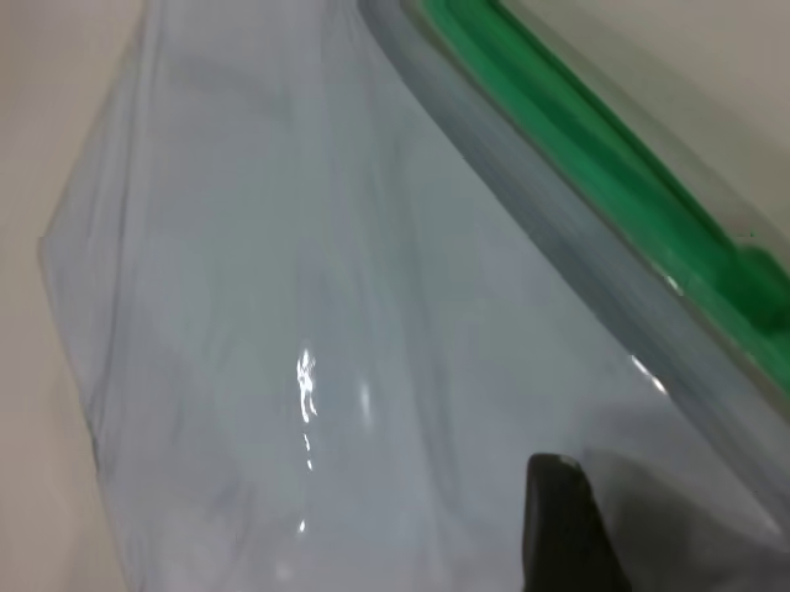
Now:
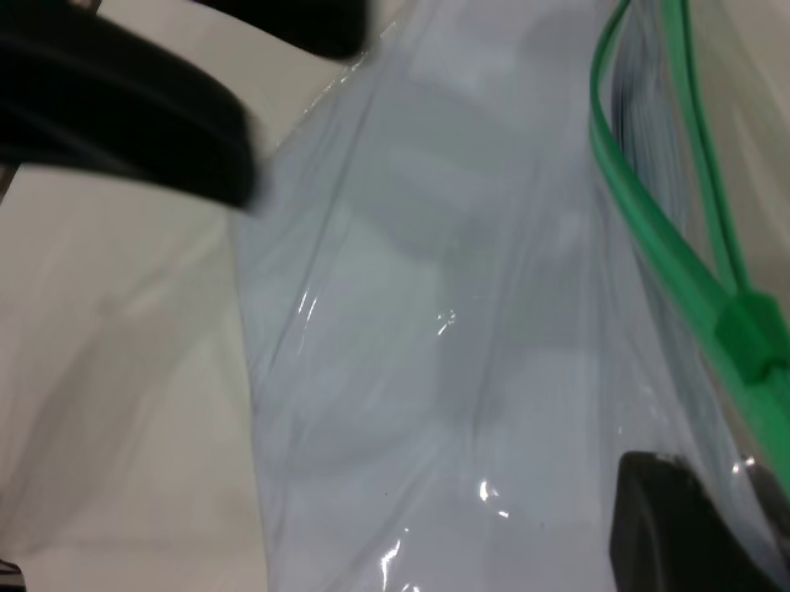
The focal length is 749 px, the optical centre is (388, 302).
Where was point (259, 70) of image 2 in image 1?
out of view
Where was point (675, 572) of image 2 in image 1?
on the gripper
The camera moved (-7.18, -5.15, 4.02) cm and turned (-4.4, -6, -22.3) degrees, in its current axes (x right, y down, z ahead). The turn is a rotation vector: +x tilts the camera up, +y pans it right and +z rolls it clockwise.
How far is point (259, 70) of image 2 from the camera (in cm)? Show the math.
Same point in image 1: out of view, so can't triangulate
Depth ≈ 38.2 cm
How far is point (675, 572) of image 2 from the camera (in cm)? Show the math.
Same point in image 1: it moves with the camera, so can't triangulate
Depth ≈ 9.0 cm
